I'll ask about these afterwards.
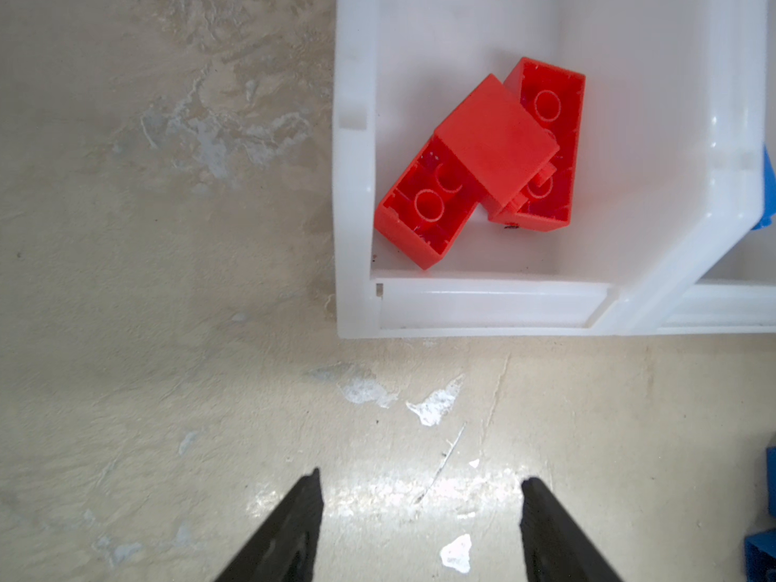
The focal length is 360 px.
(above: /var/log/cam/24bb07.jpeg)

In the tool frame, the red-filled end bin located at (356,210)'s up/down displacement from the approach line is 7 centimeters up.
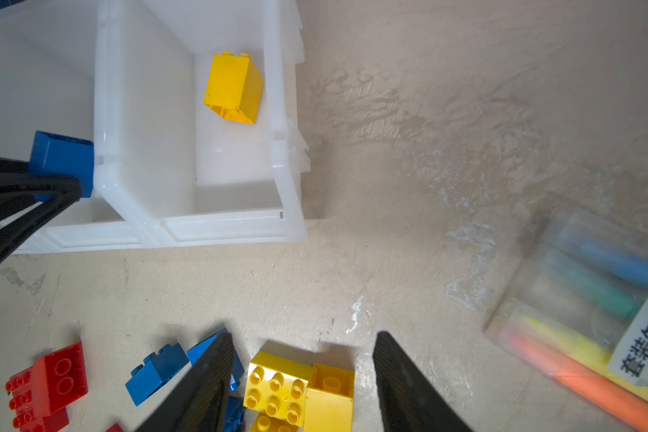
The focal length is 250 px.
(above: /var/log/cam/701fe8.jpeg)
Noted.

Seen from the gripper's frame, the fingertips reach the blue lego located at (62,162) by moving 16 centimeters to the left, 4 centimeters up and 10 centimeters forward.
